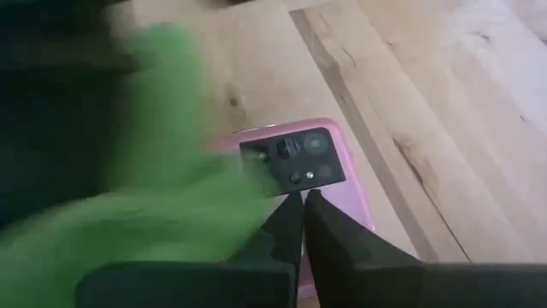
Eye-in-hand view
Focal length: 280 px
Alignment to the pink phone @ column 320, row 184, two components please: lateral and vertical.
right 7 millimeters and up 10 millimeters
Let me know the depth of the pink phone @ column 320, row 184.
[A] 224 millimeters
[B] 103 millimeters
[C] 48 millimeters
[B]
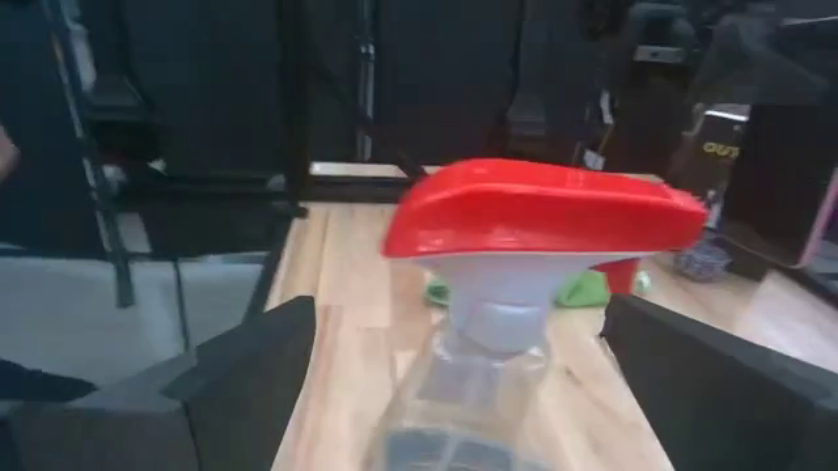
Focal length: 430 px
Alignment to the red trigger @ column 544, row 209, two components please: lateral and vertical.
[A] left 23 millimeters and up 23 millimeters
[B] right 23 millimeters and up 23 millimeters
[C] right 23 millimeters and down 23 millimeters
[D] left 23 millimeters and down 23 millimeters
[B]
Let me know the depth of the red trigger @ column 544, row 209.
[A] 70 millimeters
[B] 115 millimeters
[B]
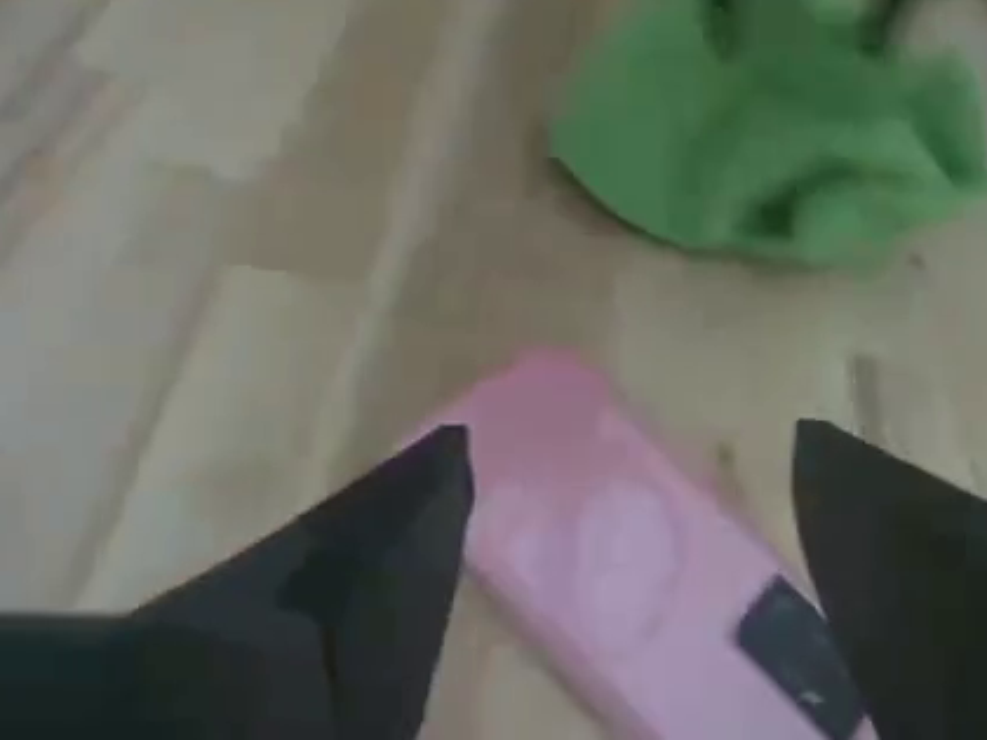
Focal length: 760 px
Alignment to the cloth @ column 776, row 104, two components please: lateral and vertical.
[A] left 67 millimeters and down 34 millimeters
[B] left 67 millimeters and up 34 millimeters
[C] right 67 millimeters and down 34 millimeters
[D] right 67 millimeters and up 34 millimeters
[D]
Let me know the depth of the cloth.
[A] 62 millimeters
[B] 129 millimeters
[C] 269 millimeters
[C]
